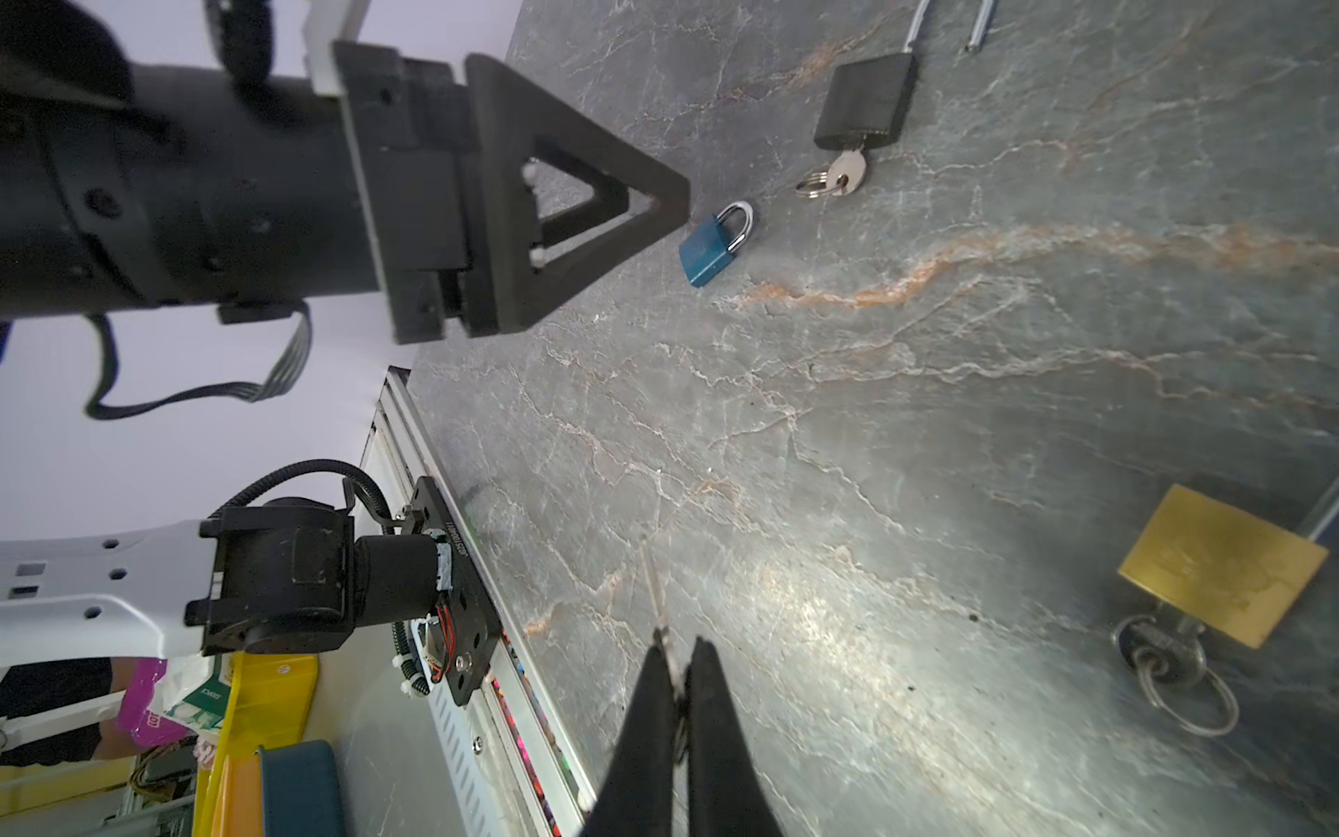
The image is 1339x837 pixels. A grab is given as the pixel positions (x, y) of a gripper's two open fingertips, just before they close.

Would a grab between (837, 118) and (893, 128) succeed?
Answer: No

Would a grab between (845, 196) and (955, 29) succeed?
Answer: No

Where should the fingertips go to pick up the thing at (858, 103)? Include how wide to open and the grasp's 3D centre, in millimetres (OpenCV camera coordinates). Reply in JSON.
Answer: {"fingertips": [[805, 130], [923, 143]], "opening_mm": 55, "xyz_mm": [73, -101, 189]}

